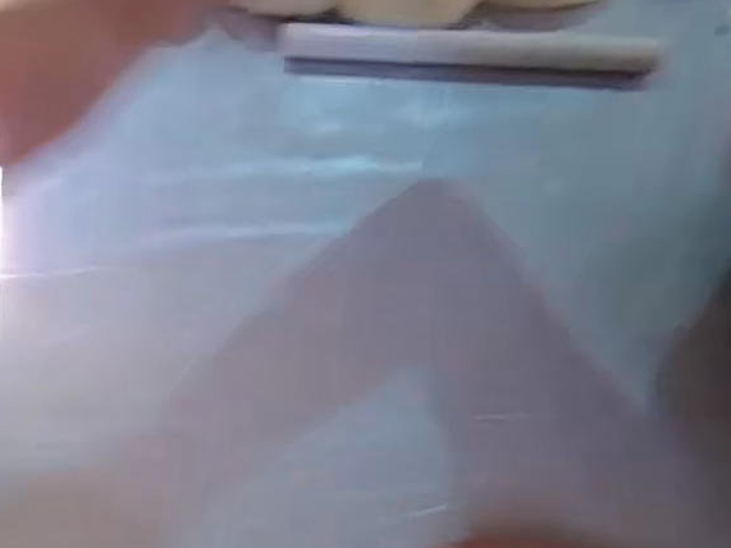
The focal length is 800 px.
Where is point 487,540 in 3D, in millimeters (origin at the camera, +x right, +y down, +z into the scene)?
(68, 154, 475)

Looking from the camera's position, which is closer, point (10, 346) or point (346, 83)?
point (10, 346)

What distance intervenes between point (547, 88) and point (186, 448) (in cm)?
34.6

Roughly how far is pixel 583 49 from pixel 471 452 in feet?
0.94

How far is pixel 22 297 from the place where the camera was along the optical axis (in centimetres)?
50.5

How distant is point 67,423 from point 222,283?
5.32 inches

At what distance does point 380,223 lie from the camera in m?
0.55

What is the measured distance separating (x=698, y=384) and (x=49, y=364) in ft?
1.28

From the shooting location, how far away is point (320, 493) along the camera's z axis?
48.9cm

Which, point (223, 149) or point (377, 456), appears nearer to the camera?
point (377, 456)

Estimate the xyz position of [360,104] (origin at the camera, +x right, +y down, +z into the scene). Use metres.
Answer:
(-0.006, -0.120, 0.578)

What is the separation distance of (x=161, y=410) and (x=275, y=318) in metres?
0.10

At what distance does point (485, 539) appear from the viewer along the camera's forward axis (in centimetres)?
47.6

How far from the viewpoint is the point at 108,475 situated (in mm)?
472

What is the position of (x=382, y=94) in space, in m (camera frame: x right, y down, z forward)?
(0.009, -0.127, 0.582)

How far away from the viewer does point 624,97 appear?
584 millimetres

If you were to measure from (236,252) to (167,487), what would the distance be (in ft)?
0.53

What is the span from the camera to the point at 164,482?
477 mm

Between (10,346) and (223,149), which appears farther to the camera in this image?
(223,149)

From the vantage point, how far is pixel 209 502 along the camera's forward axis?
47.8cm

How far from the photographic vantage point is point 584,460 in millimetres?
493
